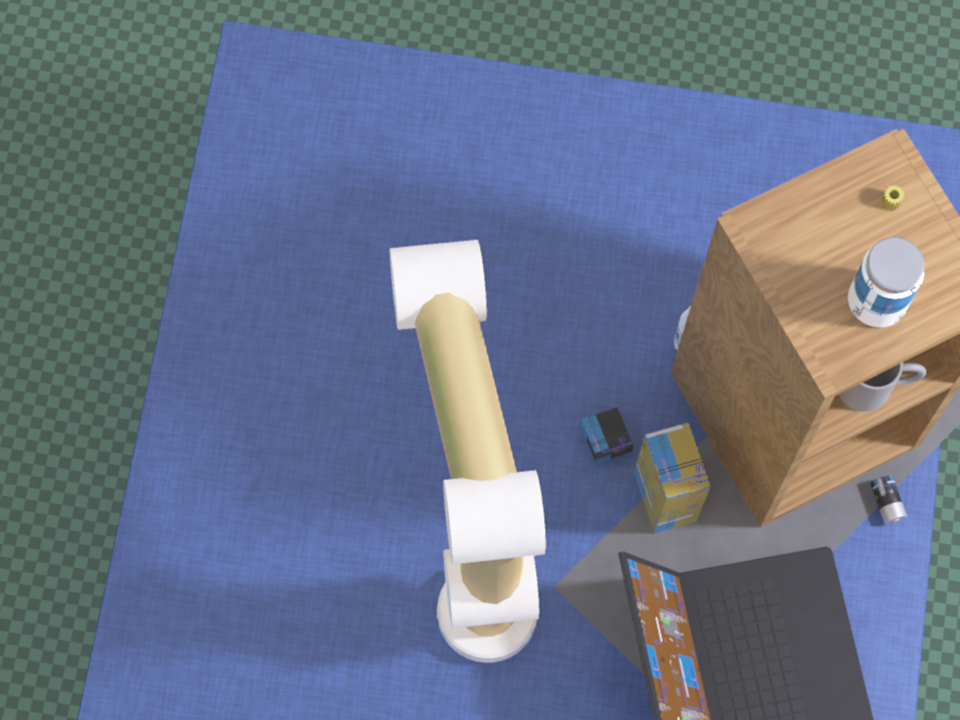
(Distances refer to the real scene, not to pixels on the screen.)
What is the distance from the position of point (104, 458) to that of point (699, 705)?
138.5cm

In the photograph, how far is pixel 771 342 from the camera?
2.920 m

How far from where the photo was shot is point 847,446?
337.9 centimetres

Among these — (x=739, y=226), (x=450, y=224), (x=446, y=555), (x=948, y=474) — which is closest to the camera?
(x=739, y=226)

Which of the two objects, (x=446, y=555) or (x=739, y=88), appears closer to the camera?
(x=446, y=555)

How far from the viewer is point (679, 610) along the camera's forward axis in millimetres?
3265

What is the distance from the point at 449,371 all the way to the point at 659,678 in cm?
49.7

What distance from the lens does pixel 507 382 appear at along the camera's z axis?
11.206 feet

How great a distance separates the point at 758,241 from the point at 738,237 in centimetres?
2.4

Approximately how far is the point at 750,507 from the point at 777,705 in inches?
11.02

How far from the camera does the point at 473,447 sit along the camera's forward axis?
293.9 cm

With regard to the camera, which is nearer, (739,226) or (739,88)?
(739,226)

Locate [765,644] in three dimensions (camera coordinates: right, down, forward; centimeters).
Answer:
(38.9, 38.8, 328.4)

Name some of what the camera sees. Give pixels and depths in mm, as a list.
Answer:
- box (671, 477): 3193 mm
- jar (886, 282): 2746 mm

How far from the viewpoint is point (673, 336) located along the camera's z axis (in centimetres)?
344.6

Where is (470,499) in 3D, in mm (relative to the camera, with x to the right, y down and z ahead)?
(-11, 168, 2894)

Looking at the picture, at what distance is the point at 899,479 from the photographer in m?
3.382

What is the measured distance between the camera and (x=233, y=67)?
357.1cm
